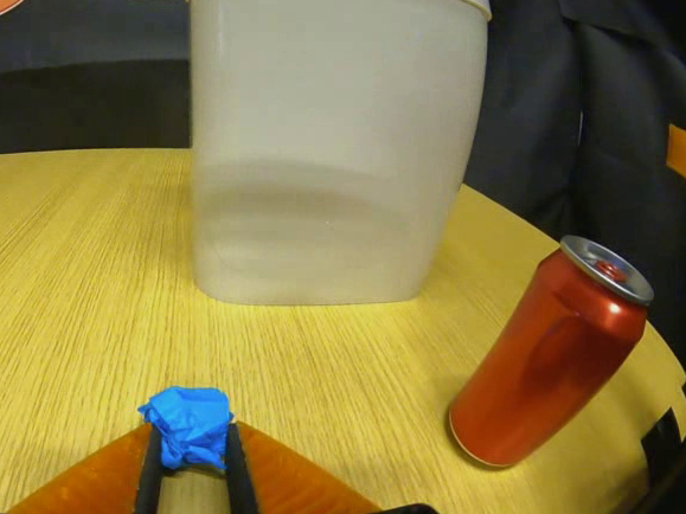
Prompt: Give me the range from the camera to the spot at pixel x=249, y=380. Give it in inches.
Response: 7

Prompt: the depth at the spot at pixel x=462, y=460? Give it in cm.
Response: 16

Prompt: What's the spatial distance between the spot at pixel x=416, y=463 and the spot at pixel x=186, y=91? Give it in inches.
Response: 24

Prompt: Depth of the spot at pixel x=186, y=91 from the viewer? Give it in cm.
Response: 52

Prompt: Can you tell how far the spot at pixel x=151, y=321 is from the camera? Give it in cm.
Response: 19

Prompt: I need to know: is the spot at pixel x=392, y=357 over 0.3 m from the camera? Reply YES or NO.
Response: NO

